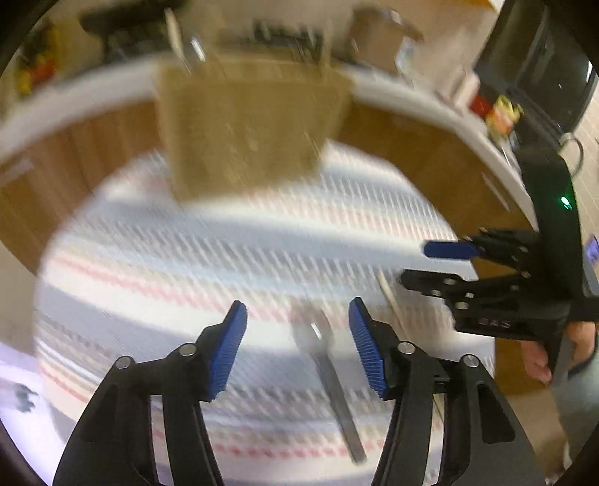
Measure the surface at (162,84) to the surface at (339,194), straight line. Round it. about 25 centimeters
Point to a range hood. not in view
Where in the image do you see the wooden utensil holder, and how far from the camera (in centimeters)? (247,123), 17 centimeters
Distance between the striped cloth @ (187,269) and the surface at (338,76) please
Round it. about 26 centimeters
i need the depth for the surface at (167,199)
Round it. about 24 centimeters
